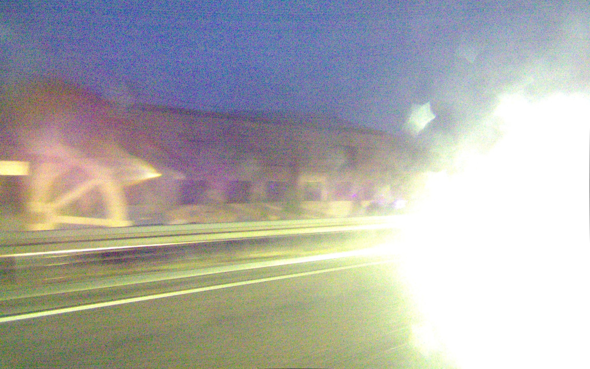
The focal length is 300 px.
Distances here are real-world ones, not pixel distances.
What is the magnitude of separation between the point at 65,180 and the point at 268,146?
2055cm

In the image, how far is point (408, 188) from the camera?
159ft

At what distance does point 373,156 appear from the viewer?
44922 mm

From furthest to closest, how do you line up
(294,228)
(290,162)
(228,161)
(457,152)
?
(457,152) > (290,162) > (228,161) > (294,228)

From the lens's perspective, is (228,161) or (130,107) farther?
(228,161)

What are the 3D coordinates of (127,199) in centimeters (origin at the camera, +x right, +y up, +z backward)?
(-1711, -125, -3059)

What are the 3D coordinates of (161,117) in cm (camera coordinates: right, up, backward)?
(-1421, 700, -3158)

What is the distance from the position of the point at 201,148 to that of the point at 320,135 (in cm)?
1563

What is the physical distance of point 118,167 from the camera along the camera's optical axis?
98.6 ft

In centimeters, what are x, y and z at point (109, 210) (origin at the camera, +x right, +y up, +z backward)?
(-1850, -228, -2981)

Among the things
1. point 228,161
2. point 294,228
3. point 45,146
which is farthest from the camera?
point 228,161

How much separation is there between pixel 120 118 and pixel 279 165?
17690 mm

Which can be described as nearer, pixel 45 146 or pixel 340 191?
pixel 45 146

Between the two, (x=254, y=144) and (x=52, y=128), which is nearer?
(x=52, y=128)

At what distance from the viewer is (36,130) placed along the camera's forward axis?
27.0 metres

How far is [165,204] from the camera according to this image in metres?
32.1

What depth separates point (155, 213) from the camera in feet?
104

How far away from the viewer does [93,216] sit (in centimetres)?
2924

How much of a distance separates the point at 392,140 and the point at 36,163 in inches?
1697

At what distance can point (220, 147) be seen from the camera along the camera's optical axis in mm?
34587

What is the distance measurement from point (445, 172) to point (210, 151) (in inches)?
1588

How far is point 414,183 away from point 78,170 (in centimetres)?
4441

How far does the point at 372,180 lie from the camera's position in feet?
149
